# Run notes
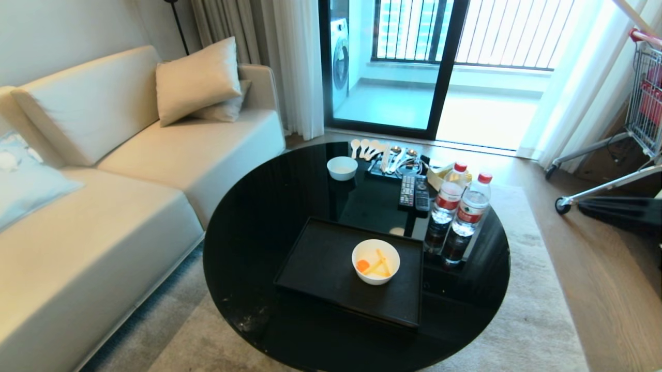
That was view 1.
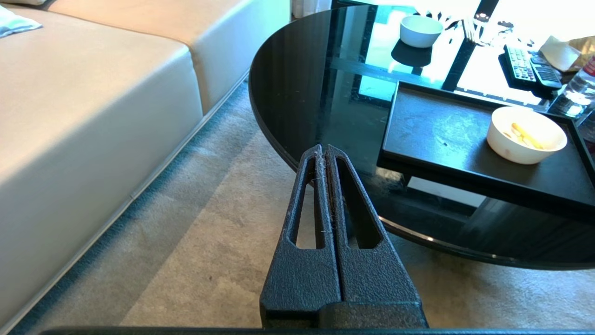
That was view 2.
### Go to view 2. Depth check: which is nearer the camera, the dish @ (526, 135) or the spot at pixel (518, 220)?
the spot at pixel (518, 220)

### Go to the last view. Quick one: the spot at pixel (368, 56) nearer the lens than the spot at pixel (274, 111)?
no

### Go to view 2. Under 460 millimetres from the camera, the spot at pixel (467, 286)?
no

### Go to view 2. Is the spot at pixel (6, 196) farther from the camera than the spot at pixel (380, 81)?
no

